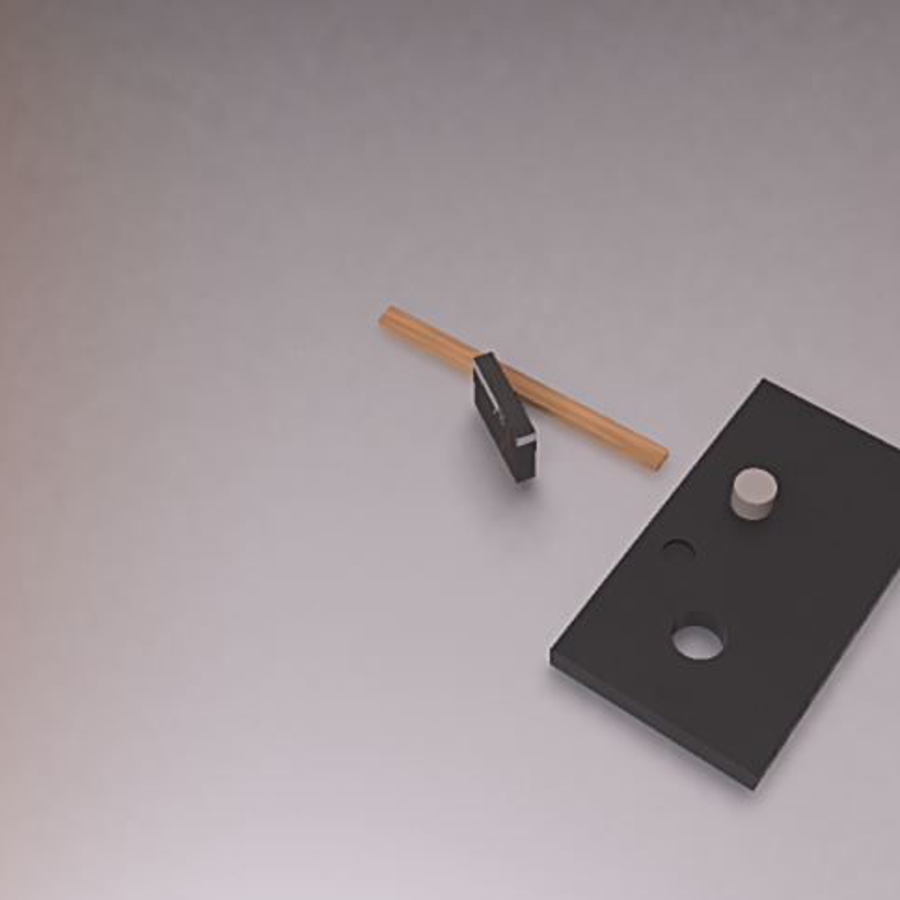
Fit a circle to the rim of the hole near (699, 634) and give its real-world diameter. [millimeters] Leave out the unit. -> 26
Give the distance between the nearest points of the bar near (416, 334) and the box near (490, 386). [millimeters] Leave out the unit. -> 7
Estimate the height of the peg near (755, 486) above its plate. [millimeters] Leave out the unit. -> 14
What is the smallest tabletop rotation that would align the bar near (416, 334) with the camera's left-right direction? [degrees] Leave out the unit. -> 35
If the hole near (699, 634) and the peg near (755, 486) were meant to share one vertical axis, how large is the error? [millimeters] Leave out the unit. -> 80
